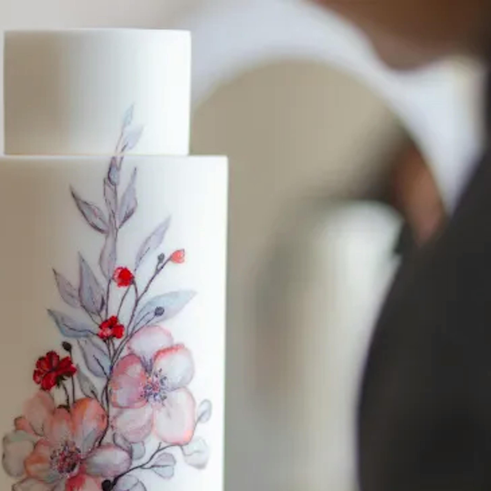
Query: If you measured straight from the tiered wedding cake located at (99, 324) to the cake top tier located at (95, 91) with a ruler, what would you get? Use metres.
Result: 0.144 metres
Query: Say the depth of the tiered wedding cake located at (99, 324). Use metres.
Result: 1.513 metres
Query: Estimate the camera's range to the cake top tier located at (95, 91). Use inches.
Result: 59.5 inches
